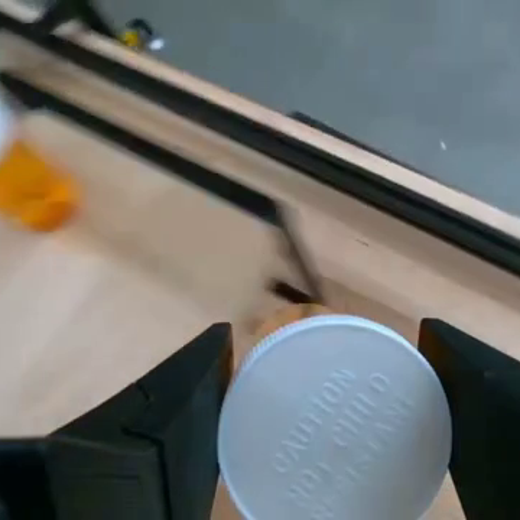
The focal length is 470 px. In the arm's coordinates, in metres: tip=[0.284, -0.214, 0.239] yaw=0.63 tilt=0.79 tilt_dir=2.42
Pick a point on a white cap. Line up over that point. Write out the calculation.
White cap: at (334, 421)
Where the gripper would land: (330, 339)
Gap right in the image ≈ 0.002 m
Gap up in the image ≈ -0.020 m
Image right, in the arm's axes = (cos(yaw), sin(yaw)) = (cos(0.63), sin(0.63)) = (0.808, 0.589)
Image up, in the arm's axes = (-sin(yaw), cos(yaw)) = (-0.589, 0.808)
Move = gap right * image right + gap up * image up = 0.002 * (0.808, 0.589) + (-0.020) * (-0.589, 0.808) = (0.013, -0.015) m
New position = tip + move = (0.284, -0.214) + (0.013, -0.015) = (0.297, -0.229) m
Length of the move = sqrt(0.013^2 + (-0.015)^2) = 0.01985 m
Lined up before moving (within 0.02 m)? 0.01985 < 0.02, so yes
